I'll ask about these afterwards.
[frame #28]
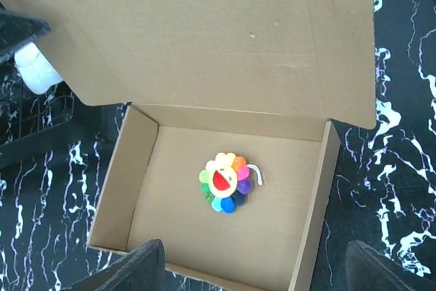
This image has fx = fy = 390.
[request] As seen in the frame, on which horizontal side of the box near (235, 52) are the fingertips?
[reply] Right.
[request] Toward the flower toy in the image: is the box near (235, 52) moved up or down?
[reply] Down.
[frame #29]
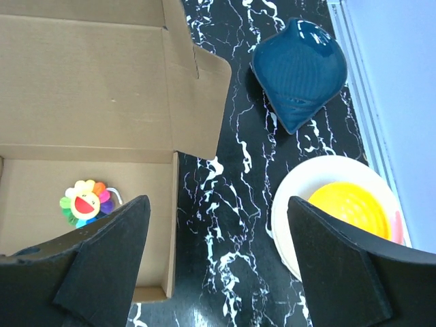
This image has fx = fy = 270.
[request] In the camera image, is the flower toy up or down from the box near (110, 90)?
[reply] Down.
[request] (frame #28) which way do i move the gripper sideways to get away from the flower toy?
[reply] Right.
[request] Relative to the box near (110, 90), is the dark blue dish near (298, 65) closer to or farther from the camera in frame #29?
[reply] Farther.
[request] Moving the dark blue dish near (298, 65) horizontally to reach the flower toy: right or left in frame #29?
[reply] Left.
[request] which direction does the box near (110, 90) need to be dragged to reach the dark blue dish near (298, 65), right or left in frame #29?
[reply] Right.
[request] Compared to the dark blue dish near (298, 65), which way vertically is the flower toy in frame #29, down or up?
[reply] Down.
